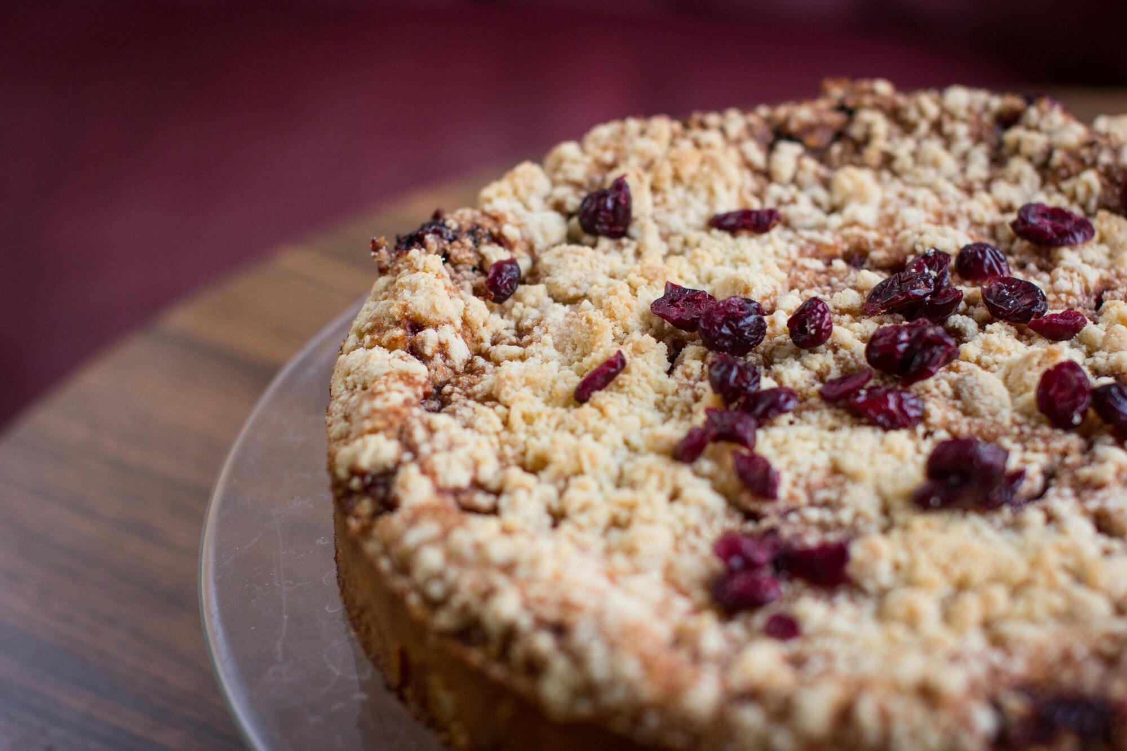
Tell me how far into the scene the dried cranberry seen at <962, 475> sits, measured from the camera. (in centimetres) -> about 30.9 centimetres
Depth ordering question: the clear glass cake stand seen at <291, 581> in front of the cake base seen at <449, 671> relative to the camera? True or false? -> false
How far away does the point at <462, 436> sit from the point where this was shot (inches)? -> about 12.8 inches
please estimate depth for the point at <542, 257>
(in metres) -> about 0.386 metres
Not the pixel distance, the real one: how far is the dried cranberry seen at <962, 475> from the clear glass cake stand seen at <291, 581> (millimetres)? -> about 146 millimetres
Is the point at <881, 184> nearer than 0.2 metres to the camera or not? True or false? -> false
